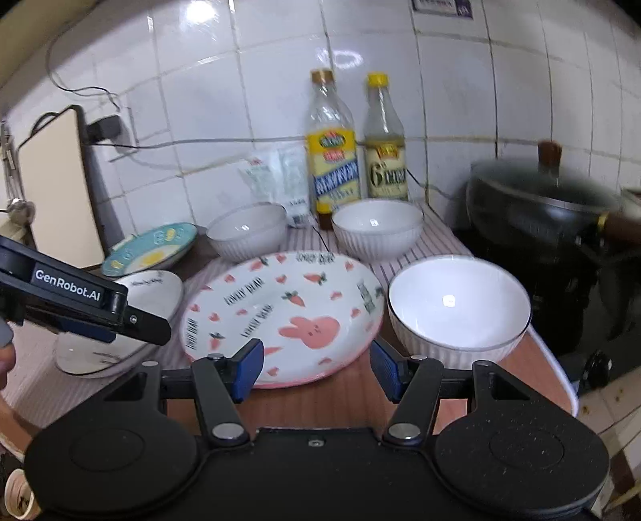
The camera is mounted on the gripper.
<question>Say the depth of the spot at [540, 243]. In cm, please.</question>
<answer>about 28.1 cm</answer>
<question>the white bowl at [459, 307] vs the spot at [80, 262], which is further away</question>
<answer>the spot at [80, 262]</answer>
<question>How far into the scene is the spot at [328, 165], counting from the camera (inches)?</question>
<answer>about 17.1 in</answer>
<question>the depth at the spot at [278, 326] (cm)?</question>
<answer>about 29.6 cm</answer>
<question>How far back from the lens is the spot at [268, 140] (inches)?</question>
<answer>about 18.8 in</answer>
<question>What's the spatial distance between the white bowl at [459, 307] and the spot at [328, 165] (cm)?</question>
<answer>about 29.4 cm</answer>
